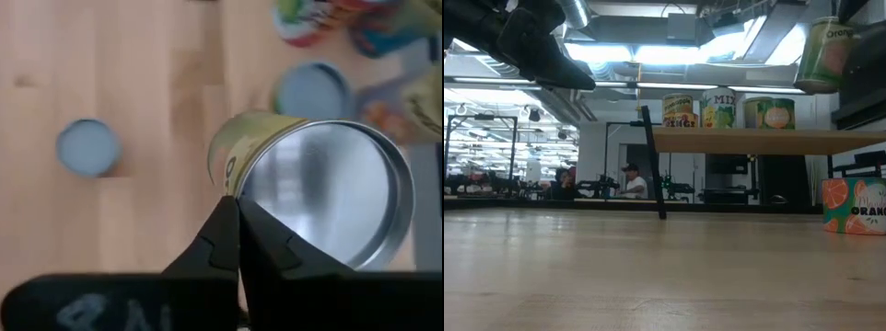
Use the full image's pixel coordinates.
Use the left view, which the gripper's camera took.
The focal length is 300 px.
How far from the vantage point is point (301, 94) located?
9.18 inches

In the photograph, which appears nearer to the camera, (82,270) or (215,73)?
(82,270)

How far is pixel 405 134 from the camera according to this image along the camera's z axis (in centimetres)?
26.0

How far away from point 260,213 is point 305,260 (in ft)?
0.09

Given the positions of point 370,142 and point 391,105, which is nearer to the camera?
point 370,142

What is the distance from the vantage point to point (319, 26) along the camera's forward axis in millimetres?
252

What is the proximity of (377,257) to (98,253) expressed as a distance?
32.7 cm

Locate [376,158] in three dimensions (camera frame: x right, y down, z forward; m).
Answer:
(0.069, -0.003, 0.137)

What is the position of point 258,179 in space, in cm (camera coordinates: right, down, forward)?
(1.6, 0.6, 13.1)

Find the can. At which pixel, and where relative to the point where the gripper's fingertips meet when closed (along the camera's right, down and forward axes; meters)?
[315,194], offset (0.038, -0.005, 0.028)

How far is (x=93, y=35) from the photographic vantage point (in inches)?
14.67

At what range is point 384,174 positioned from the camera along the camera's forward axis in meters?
0.14

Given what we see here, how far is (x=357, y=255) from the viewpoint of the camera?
141 millimetres

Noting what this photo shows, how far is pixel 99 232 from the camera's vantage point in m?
0.37

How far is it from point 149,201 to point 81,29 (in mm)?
237

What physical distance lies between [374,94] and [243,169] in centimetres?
22.8

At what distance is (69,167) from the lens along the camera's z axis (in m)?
0.31

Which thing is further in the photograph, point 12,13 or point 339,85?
point 12,13
